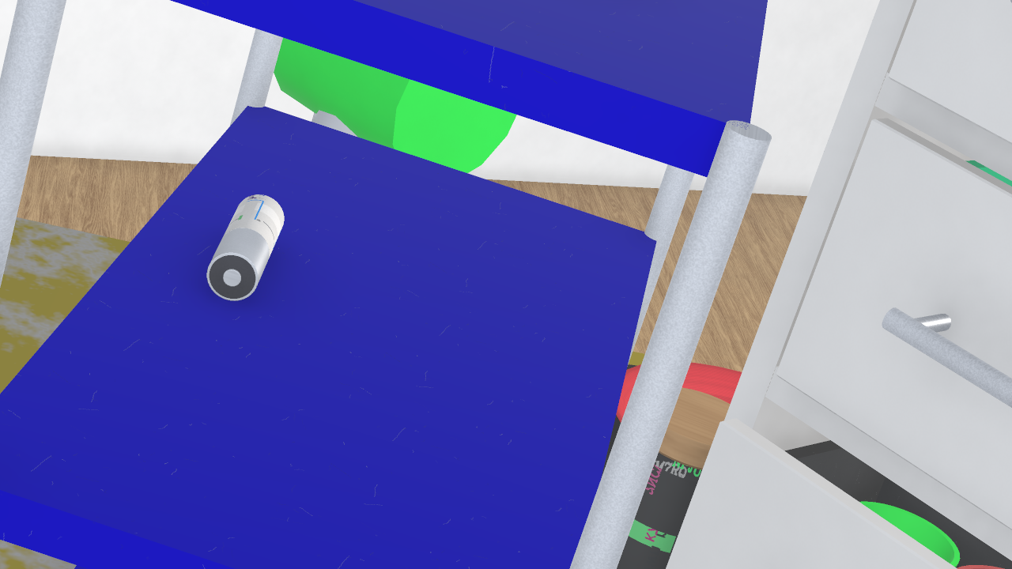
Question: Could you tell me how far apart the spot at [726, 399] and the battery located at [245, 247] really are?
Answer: ~24.7 inches

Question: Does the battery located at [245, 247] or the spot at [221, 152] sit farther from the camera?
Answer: My answer is the spot at [221, 152].

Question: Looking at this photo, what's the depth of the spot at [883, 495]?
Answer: Approximately 49.5 inches.

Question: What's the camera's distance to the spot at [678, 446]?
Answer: Close to 48.0 inches.

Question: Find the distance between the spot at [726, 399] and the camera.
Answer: Estimated at 59.9 inches.

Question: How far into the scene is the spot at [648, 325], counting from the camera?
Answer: Close to 152.4 inches.

